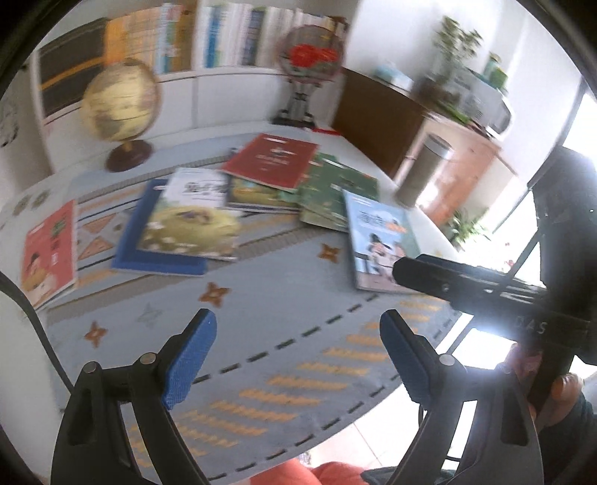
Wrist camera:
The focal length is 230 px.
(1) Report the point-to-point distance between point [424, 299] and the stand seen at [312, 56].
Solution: 71.0cm
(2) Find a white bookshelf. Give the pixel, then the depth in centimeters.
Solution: [239, 71], 51.1cm
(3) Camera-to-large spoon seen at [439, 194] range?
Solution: not found
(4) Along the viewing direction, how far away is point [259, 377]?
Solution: 24.8cm
